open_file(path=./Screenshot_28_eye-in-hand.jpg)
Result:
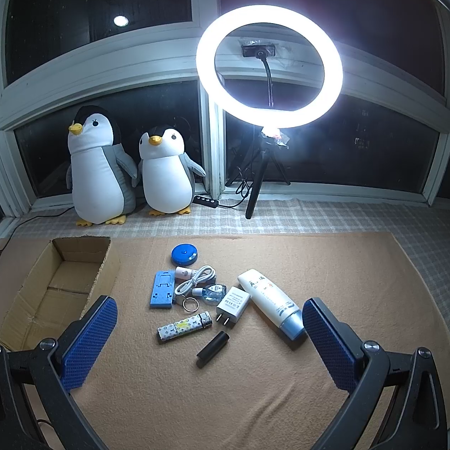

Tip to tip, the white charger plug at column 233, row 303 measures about 60mm.
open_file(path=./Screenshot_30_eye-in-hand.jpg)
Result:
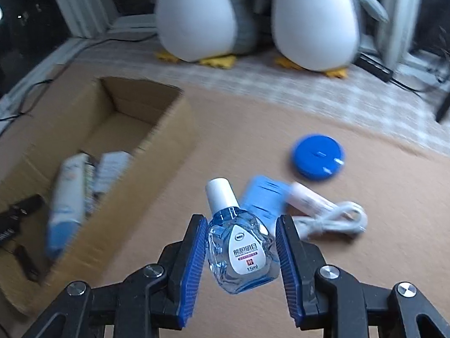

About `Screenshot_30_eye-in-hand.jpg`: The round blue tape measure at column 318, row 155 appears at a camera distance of 242mm.
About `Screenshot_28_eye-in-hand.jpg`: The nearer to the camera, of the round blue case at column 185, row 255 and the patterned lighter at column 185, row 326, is the patterned lighter.
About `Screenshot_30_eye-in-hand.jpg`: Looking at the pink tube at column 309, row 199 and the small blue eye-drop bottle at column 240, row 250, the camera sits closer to the small blue eye-drop bottle.
